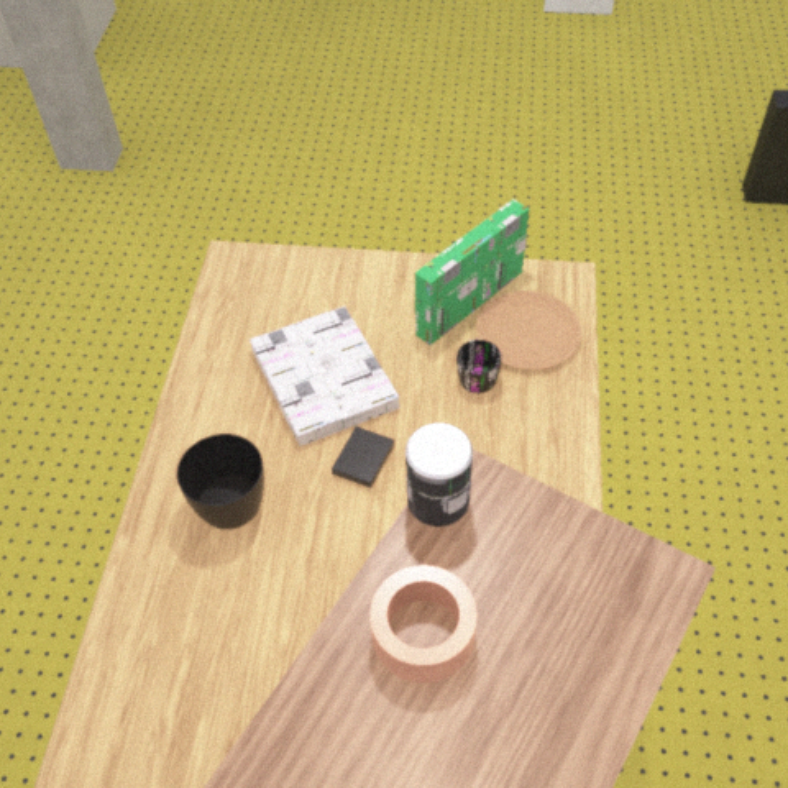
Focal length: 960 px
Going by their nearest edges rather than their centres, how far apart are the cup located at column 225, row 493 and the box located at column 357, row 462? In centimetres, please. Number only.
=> 8.3
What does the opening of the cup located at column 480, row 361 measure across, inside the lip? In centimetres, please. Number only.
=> 5.5
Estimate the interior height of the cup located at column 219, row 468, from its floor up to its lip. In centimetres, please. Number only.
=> 7.0
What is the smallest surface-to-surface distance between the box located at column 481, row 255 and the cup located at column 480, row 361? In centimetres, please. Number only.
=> 5.5
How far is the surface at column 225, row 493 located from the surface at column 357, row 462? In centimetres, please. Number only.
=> 16.0
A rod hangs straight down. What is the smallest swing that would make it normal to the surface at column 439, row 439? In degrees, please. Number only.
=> 0
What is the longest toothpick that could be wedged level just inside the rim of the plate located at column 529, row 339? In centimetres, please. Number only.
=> 13.2
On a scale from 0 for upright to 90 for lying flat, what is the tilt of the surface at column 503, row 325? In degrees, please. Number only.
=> 90
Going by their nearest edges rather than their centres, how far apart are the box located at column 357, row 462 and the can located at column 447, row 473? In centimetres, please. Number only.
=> 4.4
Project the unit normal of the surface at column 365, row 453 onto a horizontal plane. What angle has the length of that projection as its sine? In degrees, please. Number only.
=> 0
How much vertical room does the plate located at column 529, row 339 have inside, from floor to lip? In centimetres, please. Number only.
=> 0.8
